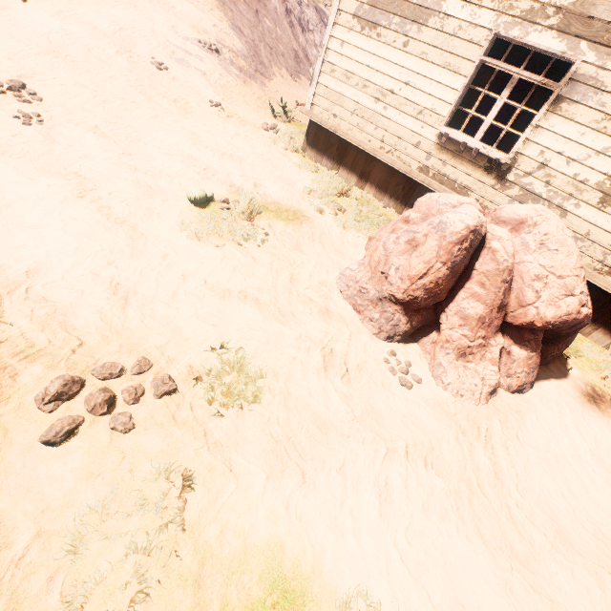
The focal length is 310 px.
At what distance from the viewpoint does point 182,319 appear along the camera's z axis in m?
3.22

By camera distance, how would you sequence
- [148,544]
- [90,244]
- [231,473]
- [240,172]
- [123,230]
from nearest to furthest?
[148,544] < [231,473] < [90,244] < [123,230] < [240,172]

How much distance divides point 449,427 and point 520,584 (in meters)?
1.26

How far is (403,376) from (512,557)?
1706mm

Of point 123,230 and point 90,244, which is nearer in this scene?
point 90,244

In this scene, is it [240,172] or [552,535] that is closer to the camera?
[552,535]

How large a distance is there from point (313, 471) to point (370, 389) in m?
1.11

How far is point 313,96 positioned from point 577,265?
21.5ft

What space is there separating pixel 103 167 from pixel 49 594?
527 cm

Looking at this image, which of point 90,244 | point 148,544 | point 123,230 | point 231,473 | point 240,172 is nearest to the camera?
point 148,544

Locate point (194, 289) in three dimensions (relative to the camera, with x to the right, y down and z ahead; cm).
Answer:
(-129, -18, 355)

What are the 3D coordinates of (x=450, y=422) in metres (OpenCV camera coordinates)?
(1.58, 1.28, 3.34)

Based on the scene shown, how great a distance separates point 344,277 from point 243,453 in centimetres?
275

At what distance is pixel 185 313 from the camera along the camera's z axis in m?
3.27

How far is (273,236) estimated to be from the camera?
4906mm

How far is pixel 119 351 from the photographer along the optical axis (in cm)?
277

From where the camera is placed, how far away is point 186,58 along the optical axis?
9.73 m

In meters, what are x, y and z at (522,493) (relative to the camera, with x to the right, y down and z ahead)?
(2.12, 1.83, 2.98)

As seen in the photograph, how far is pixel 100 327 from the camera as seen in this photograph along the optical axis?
9.45ft

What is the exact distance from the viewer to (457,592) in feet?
7.38

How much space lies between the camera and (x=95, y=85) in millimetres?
6910

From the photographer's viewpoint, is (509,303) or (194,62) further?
(194,62)

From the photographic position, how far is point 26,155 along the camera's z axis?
4.48 meters
